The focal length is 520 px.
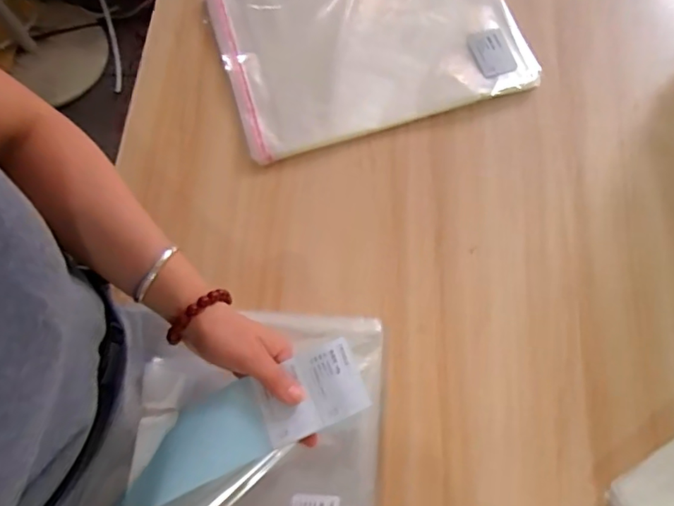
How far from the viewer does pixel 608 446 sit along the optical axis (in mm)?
452

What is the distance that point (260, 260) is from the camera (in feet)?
1.763

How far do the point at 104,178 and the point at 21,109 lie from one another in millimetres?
69

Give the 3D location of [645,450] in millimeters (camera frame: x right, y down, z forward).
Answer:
(279, 179, 446)

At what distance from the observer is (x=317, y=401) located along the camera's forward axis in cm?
42.1

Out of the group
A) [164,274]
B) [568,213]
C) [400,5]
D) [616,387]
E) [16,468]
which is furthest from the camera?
[400,5]

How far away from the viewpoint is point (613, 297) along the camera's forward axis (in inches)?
19.92

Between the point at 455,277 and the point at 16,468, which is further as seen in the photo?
the point at 455,277

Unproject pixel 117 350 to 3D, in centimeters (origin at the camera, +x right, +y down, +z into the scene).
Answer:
(-18.6, 8.3, 47.5)

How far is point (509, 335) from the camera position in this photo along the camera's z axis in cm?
49.4

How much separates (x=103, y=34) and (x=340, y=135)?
4.571 feet

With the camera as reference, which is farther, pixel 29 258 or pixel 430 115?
pixel 430 115

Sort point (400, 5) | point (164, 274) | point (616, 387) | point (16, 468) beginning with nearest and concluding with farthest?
point (16, 468) → point (164, 274) → point (616, 387) → point (400, 5)

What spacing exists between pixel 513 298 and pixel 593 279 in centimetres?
9.1

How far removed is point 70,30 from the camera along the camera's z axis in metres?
1.633

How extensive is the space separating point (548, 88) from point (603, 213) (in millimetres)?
169

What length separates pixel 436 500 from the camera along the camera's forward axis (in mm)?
463

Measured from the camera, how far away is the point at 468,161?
0.557 m

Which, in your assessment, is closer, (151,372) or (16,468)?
(16,468)

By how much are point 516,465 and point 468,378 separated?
0.280 feet

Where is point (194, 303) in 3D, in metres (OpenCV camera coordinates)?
(-0.109, 0.039, 0.421)

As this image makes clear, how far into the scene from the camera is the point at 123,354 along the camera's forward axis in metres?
0.484

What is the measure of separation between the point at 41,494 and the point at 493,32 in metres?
0.613
